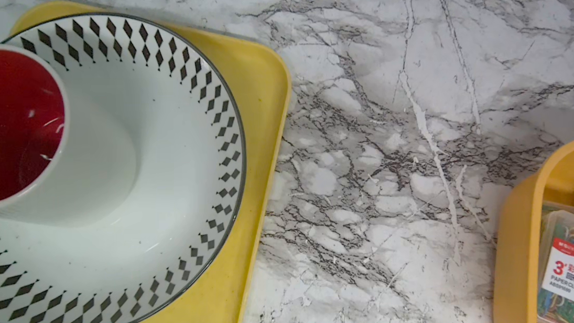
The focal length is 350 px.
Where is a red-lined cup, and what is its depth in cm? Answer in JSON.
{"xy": [9, 146], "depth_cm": 21.9}
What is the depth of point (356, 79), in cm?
28.8
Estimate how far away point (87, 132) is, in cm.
19.3
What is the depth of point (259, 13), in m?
0.29
